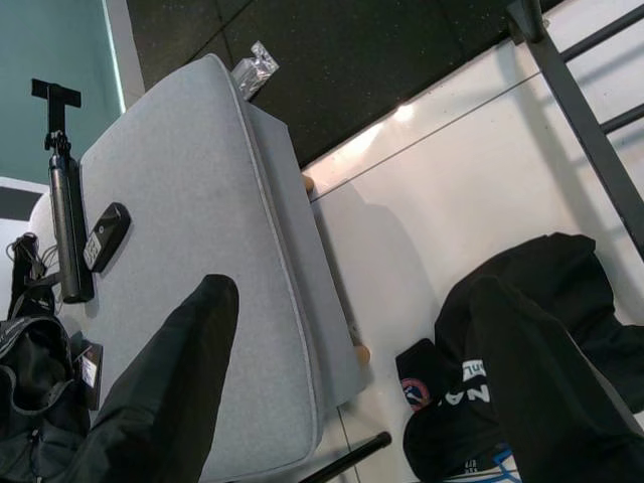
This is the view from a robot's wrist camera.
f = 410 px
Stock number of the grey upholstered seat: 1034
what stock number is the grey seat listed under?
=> The grey seat's stock number is 1034.
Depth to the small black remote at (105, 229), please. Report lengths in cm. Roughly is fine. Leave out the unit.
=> 49
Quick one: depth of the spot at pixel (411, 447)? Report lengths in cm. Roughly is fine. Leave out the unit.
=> 62
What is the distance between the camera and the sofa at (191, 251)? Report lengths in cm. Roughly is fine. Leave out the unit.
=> 43
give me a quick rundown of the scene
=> A grey upholstered seat holds a remote, a black telescopic stick and a black bag. Next to it, black clothing lies on a pale tiled floor near a dark metal frame. Two dark gripper fingers reach in from the bottom.
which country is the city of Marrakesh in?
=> Marrakesh is in Morocco.
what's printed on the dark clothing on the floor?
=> It has white lettering, with "NA" readable on it.
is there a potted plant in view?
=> No, there's no potted plant in view.
